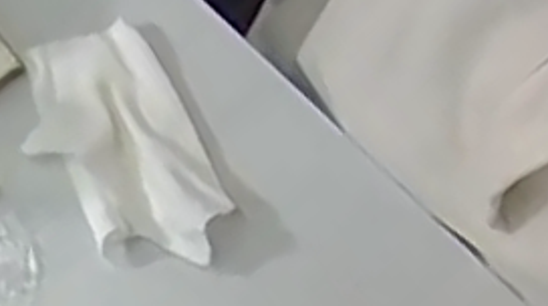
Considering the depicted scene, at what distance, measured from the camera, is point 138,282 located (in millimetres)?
357

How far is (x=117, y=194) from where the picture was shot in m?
0.358

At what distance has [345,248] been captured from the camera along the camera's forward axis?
0.369 metres

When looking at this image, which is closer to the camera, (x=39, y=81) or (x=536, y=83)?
(x=536, y=83)

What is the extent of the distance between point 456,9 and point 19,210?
0.148 meters

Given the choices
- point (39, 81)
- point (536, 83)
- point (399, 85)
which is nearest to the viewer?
point (536, 83)

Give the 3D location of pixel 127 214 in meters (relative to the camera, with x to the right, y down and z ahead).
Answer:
(-0.045, 0.019, 0.358)

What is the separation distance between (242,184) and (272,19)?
0.502 feet

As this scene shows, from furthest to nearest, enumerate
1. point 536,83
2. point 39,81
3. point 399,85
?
point 39,81, point 399,85, point 536,83

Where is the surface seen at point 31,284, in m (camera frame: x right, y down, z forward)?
(-0.074, 0.040, 0.356)

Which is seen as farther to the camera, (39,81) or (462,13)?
(39,81)

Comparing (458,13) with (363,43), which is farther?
(363,43)

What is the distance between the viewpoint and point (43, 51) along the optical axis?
15.02 inches

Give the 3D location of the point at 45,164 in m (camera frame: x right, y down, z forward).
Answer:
(-0.072, 0.003, 0.366)

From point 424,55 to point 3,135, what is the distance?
0.451 feet

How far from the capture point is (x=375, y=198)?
375 mm

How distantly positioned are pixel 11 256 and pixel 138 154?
50mm

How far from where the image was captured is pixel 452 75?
31.4 centimetres

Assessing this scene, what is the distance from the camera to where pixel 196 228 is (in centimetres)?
35.1

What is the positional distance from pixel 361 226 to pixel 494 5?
10.0 cm

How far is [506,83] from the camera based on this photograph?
0.296 m

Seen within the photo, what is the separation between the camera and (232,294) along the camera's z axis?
0.359 metres
